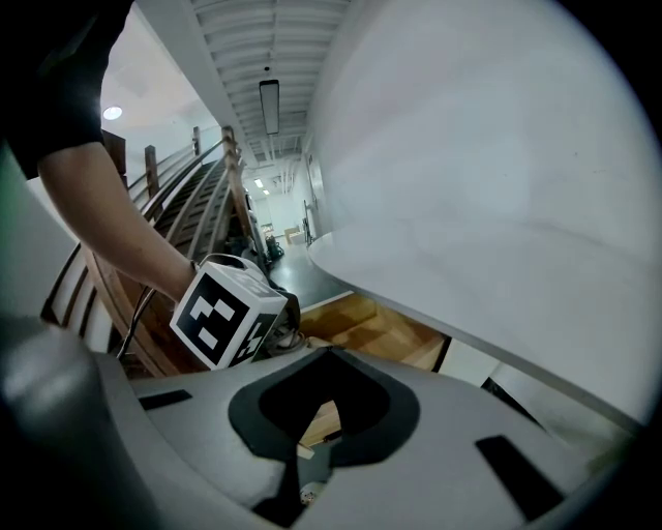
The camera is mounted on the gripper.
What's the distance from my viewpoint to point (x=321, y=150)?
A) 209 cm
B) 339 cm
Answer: A
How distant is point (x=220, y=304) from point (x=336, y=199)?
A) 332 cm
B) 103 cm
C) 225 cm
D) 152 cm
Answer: C
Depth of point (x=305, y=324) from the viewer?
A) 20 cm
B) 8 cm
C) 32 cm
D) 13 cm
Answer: C
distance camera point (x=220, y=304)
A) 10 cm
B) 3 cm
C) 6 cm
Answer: A
